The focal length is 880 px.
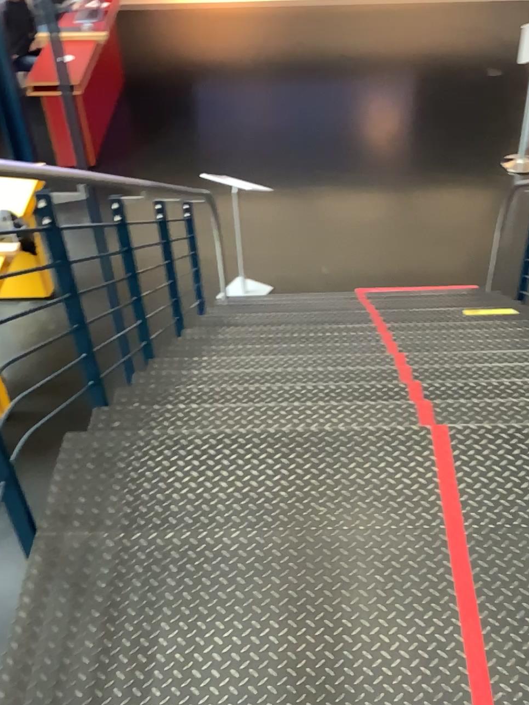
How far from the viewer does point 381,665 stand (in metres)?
2.04

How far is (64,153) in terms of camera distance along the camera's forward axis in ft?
11.1

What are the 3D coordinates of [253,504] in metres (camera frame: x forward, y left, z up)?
(2.46, 0.03, -0.43)

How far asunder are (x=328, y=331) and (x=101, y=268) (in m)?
1.69

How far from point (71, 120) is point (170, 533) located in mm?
1785

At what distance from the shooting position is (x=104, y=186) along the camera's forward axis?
3.08 meters

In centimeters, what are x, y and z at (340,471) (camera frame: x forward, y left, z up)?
(255, -22, -35)

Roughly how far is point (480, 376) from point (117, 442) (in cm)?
150

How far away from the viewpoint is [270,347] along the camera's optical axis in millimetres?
4247

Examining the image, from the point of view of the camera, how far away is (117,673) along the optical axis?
6.78ft

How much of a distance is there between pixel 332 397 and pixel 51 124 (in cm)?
143

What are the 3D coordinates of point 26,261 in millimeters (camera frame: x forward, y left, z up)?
(2566, 679, 261)

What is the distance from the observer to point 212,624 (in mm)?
2165

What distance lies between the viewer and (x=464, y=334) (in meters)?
4.45

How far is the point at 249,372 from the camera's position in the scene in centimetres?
374

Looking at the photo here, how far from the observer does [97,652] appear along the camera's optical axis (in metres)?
2.11

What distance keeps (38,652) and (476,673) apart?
41.2 inches

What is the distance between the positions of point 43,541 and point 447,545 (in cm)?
109
